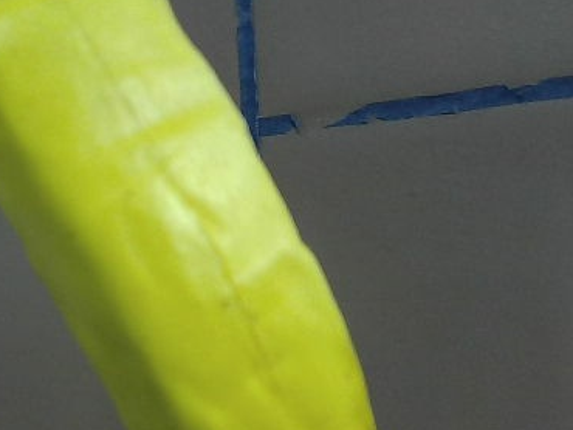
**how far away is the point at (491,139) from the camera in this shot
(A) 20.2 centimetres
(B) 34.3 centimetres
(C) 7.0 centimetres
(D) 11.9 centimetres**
(B) 34.3 centimetres

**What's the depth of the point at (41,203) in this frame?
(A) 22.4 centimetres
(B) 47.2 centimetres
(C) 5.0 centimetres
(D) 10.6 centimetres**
(D) 10.6 centimetres

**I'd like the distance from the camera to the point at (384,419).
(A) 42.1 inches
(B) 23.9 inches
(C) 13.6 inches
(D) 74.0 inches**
(C) 13.6 inches

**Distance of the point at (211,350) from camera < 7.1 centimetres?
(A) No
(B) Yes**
(A) No

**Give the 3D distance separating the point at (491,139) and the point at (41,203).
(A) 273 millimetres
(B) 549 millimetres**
(A) 273 millimetres

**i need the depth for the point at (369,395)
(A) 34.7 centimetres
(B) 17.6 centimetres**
(A) 34.7 centimetres

